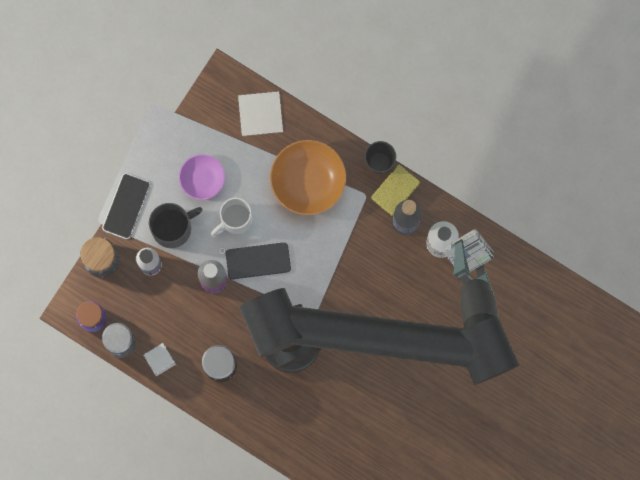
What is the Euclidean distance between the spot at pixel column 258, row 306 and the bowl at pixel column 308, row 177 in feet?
2.3 ft.
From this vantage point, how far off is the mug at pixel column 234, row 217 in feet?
17.9 ft.
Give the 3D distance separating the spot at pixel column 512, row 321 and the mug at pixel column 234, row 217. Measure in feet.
2.2 ft.
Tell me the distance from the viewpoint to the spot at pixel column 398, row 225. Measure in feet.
17.6 ft.
